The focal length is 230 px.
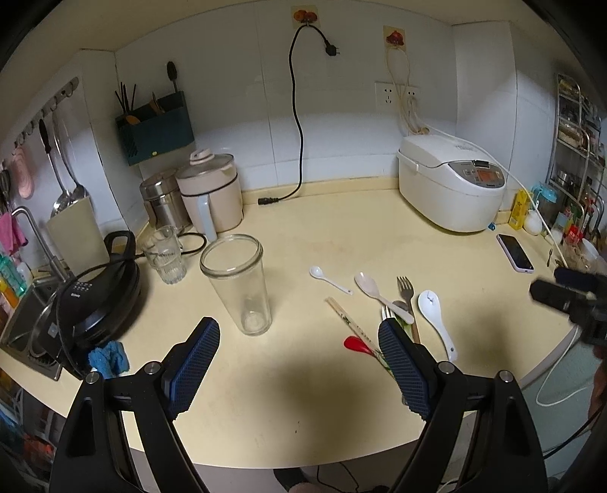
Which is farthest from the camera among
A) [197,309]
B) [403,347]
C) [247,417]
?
[197,309]

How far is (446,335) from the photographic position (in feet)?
1.00

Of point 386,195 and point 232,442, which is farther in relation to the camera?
point 386,195

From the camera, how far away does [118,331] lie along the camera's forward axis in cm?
37.3

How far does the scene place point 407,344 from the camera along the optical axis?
8.5cm

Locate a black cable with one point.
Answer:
(301,144)

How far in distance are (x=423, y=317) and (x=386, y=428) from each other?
0.20m

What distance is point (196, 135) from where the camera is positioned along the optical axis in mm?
586

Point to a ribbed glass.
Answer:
[165, 259]

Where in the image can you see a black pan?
(95,292)

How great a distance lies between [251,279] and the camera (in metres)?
0.29

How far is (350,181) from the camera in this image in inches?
28.58

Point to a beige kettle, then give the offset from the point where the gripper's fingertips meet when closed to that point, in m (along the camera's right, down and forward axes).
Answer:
(212,193), offset (-0.208, -0.189, 0.407)

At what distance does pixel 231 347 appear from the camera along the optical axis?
350 mm

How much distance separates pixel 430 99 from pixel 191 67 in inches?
29.45

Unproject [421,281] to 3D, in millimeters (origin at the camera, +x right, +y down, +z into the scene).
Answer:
(244, 49, 414)

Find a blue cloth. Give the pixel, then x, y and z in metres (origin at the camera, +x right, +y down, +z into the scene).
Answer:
(109,358), at (-0.340, 0.186, 0.292)

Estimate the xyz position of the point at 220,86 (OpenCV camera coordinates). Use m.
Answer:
(-0.215, -0.476, 0.505)

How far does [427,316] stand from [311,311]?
0.20 meters

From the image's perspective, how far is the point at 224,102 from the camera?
1.764 feet

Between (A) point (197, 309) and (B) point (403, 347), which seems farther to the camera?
(A) point (197, 309)

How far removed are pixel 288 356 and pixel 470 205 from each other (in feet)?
1.65
